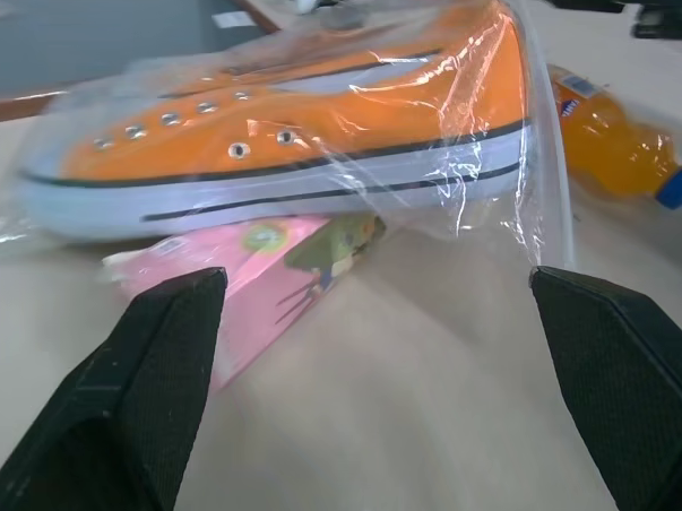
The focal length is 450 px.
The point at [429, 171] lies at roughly 17.7 cm from the camera.
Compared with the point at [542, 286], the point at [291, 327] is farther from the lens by 13.4 cm.
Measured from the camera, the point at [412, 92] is 17.9 cm away.
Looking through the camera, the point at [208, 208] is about 20.6 cm away.
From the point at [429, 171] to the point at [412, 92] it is 3.3 cm.
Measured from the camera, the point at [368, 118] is 18.0 cm away.
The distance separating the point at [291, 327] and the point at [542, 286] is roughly 15.4 cm.
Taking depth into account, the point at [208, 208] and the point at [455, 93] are 11.8 cm apart.
